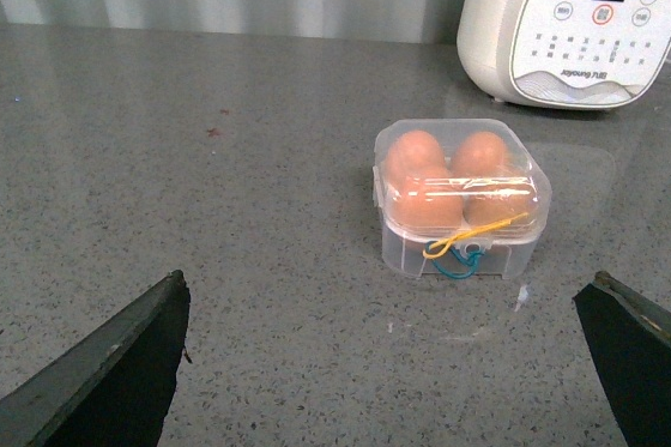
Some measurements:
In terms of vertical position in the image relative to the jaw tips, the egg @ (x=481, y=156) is further up.
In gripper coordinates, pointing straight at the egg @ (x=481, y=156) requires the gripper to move down.
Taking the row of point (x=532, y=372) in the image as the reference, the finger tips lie above it.
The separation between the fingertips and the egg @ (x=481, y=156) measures 233mm.
